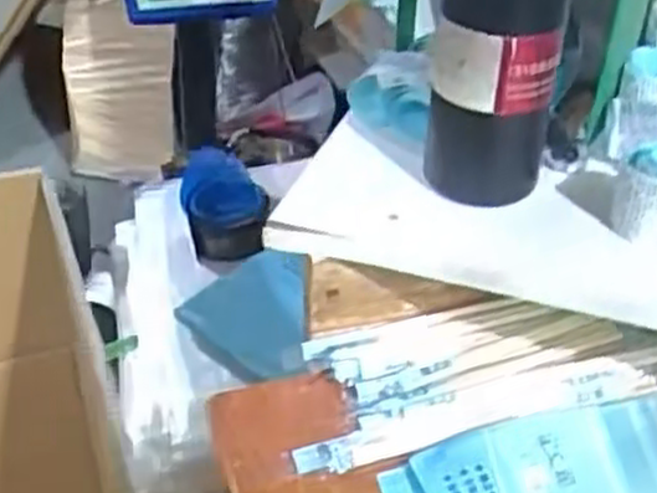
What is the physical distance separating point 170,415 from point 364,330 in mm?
309

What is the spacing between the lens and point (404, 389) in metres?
0.63

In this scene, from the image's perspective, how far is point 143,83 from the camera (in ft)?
5.62

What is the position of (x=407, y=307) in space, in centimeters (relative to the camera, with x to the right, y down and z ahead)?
(5.7, 4.4, 66.6)

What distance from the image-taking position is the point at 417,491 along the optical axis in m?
0.58

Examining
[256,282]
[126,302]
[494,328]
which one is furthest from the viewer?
[126,302]

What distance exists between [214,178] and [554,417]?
22.34 inches

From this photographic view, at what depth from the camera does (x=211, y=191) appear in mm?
1063

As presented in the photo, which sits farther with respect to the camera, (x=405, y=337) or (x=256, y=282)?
(x=256, y=282)

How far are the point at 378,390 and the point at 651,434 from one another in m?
0.19

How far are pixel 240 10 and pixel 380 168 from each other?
88.3 centimetres

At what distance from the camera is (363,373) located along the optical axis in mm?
652

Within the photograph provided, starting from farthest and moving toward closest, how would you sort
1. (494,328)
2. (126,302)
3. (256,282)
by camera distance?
(126,302) → (256,282) → (494,328)

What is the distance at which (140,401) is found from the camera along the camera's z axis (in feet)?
3.16

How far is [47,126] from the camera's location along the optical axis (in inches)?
76.95

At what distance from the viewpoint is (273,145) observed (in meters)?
1.48

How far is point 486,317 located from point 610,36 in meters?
0.22

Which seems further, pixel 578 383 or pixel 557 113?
pixel 557 113

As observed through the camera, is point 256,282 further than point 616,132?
Yes

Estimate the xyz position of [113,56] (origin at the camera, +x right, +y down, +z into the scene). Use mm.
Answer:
(-371, -329, 1659)

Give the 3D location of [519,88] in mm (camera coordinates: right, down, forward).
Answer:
(121, -100, 586)

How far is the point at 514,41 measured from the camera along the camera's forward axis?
21.94 inches

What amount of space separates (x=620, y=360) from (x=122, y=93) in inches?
49.47
